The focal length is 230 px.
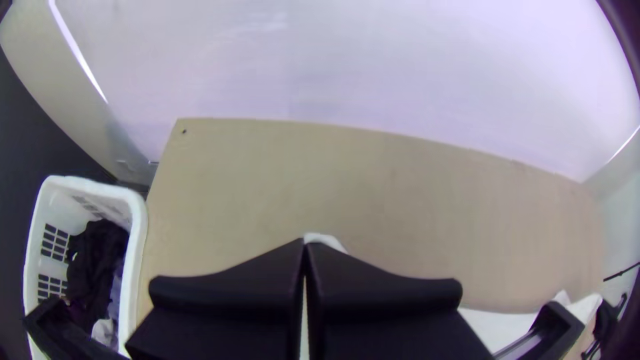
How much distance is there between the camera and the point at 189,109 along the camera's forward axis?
0.450 metres

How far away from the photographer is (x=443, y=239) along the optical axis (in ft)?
0.764

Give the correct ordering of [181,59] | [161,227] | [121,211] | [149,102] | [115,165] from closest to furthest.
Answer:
1. [161,227]
2. [121,211]
3. [181,59]
4. [149,102]
5. [115,165]

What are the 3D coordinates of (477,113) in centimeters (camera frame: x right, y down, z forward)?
(35.3, -14.5, 35.3)

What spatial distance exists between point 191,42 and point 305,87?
21.8cm

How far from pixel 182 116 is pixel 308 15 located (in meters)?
0.368

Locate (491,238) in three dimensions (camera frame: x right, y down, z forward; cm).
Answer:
(25.6, 7.4, 23.1)

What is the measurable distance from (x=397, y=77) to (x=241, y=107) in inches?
11.98

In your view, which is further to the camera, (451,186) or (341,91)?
(341,91)

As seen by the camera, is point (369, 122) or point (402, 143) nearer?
point (402, 143)

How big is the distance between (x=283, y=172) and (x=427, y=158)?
192 mm

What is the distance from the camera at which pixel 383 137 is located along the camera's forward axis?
0.952ft

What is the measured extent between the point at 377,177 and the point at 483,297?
0.217 meters

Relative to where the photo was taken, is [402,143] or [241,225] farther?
[402,143]

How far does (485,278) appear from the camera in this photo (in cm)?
20.9

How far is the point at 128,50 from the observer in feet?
0.961

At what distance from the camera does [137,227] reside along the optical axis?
0.219 meters

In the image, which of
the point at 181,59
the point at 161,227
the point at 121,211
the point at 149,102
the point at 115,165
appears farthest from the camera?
the point at 115,165

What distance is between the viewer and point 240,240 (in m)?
0.231

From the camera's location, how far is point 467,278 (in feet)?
0.692

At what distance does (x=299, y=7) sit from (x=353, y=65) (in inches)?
5.14

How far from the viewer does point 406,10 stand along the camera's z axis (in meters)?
0.224

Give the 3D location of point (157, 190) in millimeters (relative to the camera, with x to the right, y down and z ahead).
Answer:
(-188, 8, 252)
